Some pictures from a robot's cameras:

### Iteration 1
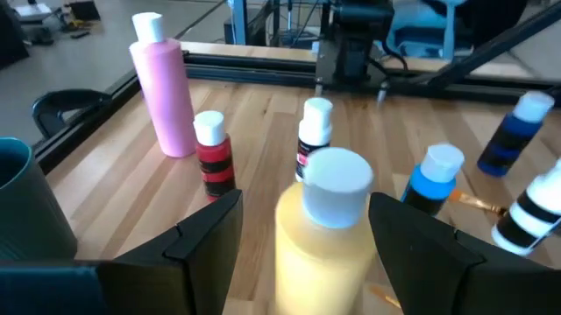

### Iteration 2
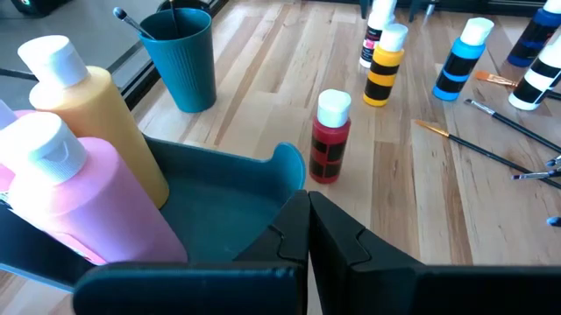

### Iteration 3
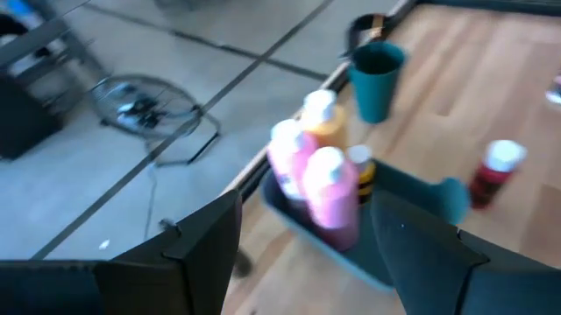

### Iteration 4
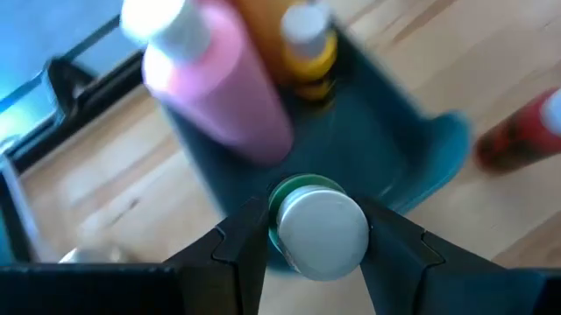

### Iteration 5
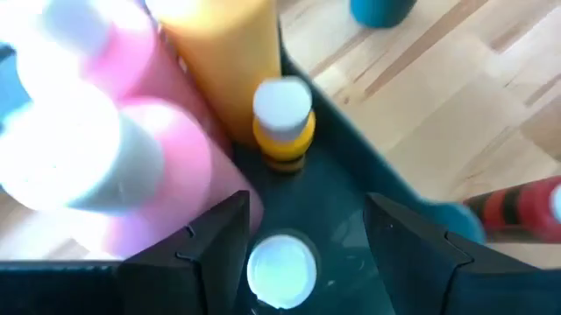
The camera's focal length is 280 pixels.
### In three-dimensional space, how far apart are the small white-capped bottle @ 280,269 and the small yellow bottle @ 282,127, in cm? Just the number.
5.9

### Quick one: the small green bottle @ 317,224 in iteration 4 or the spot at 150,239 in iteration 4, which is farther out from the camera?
spot at 150,239 in iteration 4

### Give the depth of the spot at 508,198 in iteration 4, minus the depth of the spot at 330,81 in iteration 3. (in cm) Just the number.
-32.4

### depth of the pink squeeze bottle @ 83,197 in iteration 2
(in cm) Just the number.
13.1

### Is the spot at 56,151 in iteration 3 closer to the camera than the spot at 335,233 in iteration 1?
nope

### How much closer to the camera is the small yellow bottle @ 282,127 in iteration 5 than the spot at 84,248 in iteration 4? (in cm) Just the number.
13.9

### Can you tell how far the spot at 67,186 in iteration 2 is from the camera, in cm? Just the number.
12.9

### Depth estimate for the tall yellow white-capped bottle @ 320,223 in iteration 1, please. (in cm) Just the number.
11.8

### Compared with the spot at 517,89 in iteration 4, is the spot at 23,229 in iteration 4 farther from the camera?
yep

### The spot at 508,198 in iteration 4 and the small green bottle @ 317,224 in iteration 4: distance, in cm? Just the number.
20.6

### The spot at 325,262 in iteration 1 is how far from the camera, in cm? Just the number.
11.3

